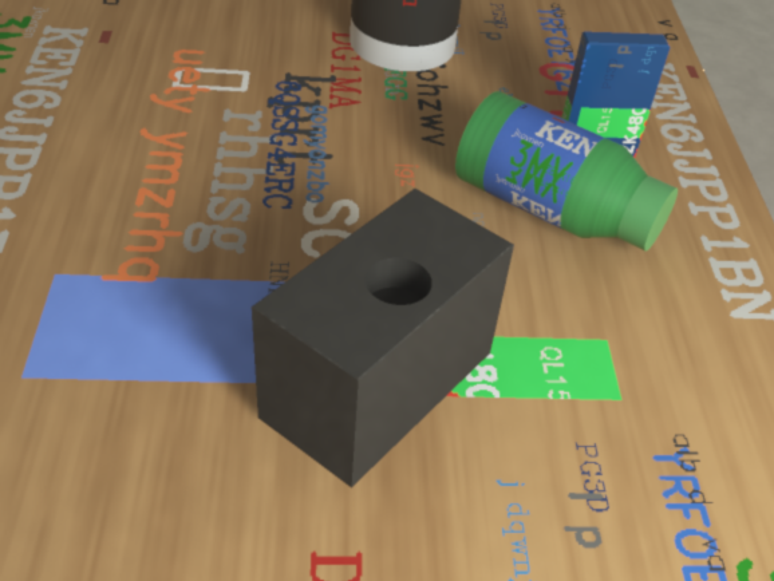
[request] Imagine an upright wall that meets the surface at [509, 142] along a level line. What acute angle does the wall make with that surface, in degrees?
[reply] 45°
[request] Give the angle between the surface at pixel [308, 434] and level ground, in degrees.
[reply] 90°
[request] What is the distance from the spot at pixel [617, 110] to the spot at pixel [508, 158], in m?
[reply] 0.070 m
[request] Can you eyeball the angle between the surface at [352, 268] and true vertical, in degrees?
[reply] 90°
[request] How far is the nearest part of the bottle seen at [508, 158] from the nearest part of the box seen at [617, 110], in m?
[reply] 0.010 m
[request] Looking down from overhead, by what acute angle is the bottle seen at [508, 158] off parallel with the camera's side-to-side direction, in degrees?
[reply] 35°
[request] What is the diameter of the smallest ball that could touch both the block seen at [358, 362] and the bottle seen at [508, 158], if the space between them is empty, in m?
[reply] 0.069 m
